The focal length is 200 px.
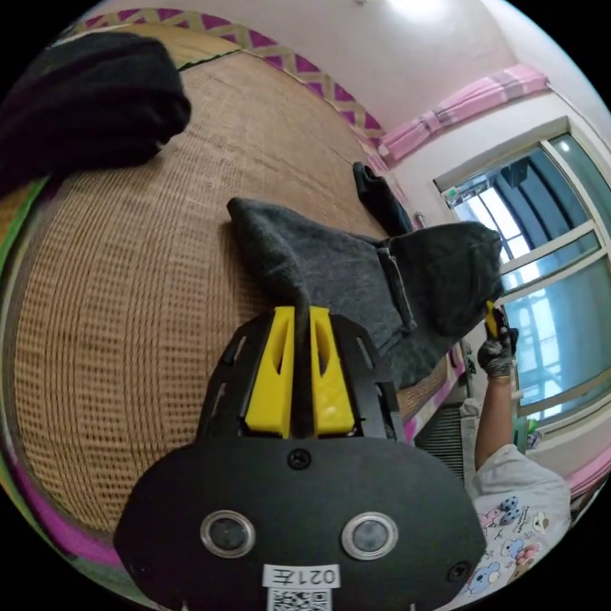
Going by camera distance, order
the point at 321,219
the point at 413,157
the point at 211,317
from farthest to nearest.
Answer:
the point at 413,157 → the point at 321,219 → the point at 211,317

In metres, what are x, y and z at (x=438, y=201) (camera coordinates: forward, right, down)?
(1.213, 1.018, -0.798)

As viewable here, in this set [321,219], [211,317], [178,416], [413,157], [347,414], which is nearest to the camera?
[347,414]

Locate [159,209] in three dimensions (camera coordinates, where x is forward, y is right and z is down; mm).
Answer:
(137, -129, -83)

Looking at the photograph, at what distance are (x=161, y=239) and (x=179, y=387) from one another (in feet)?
0.38

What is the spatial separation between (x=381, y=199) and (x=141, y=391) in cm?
61.1

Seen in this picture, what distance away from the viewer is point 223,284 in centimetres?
16.3

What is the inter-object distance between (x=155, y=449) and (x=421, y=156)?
215.9 centimetres

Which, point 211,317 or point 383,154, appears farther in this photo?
point 383,154

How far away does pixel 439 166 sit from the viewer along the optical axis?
1.19 meters

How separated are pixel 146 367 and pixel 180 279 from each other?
0.231ft

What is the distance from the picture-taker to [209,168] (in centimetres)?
18.7

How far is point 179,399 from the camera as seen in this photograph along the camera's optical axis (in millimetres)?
111

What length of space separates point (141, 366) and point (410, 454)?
149 millimetres

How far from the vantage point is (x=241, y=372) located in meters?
0.08

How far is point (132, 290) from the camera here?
0.11 m

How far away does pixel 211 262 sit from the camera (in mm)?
160

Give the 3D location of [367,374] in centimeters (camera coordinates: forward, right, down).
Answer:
(7.7, 2.5, 2.8)

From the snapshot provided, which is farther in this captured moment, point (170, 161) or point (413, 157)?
point (413, 157)

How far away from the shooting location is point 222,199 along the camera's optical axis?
188mm

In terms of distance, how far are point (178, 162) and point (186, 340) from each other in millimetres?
191

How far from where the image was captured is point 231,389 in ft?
0.23

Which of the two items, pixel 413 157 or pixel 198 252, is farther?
pixel 413 157
